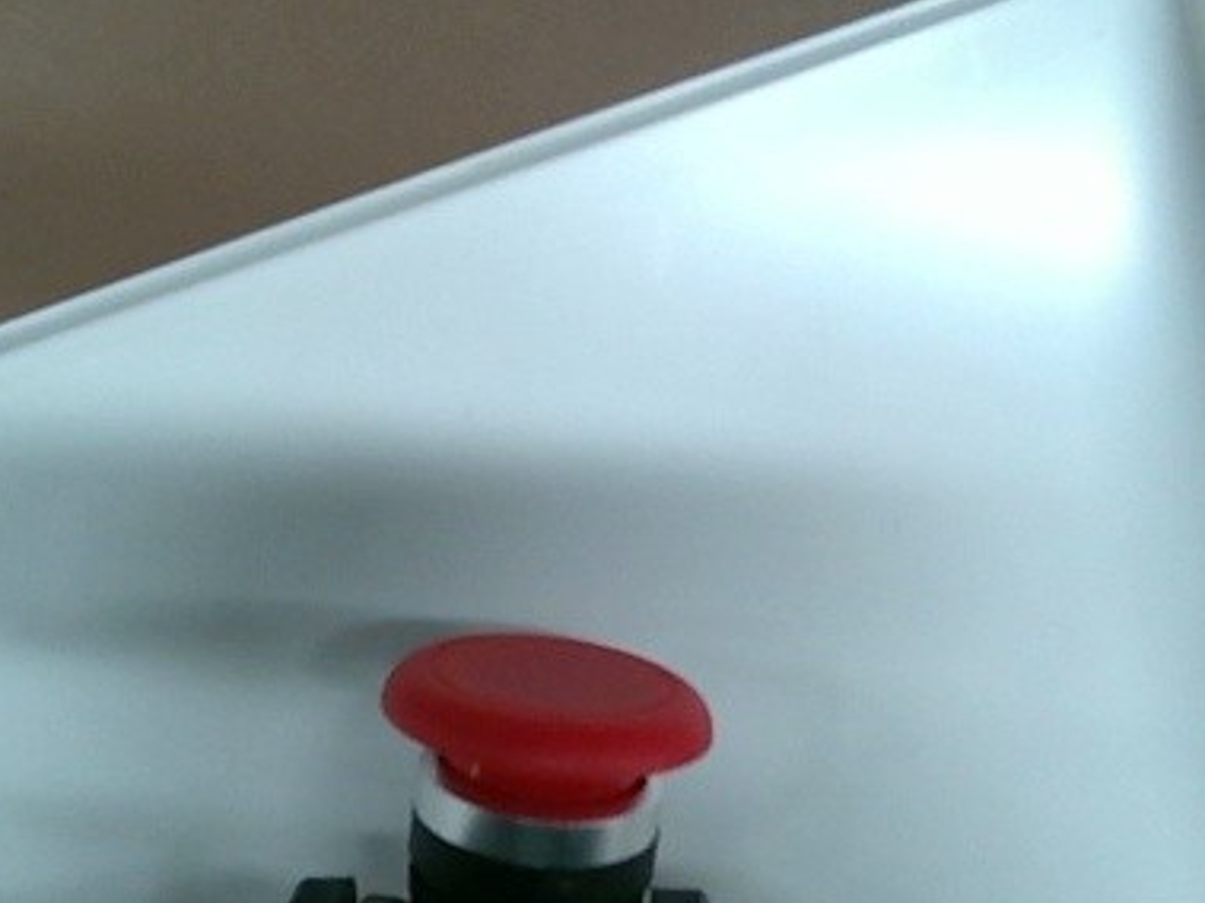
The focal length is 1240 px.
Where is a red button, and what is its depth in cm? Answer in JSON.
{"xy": [551, 729], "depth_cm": 13.6}
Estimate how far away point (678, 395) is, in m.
0.224
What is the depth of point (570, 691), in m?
0.147
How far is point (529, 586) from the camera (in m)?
0.230
